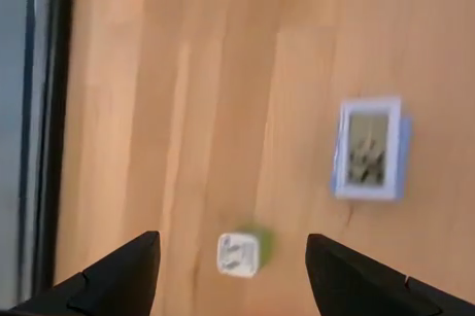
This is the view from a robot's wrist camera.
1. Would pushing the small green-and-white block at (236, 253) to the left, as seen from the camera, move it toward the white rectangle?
no
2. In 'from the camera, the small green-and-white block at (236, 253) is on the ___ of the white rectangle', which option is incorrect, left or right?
right
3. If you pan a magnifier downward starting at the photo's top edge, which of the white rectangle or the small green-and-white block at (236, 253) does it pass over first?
the white rectangle
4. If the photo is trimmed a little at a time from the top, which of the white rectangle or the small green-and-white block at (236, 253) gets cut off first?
the white rectangle
